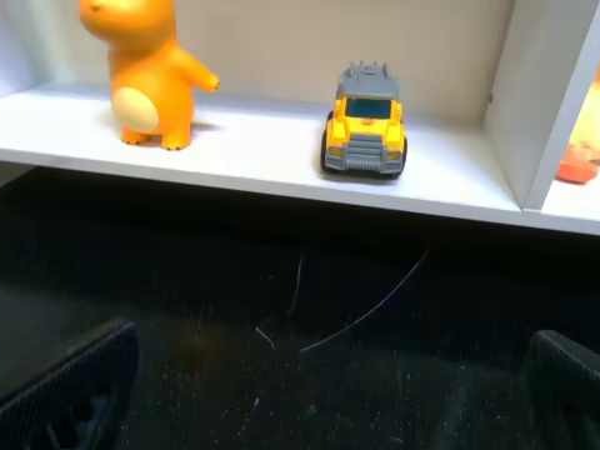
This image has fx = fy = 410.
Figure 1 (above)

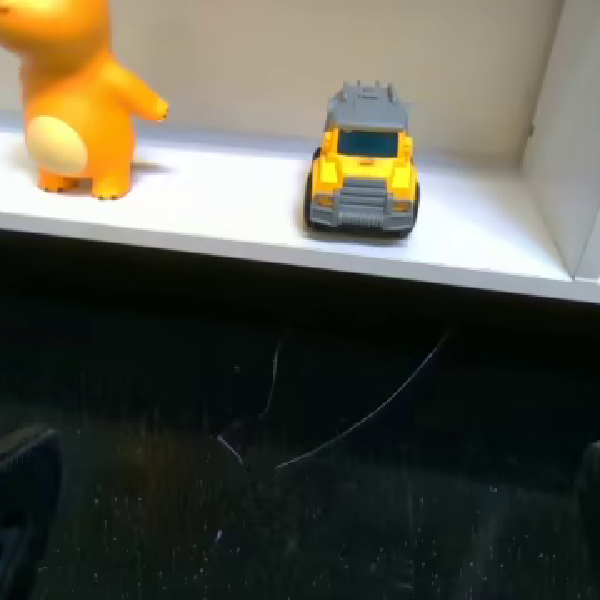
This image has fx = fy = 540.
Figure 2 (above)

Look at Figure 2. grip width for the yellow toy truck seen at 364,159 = 0.05 m
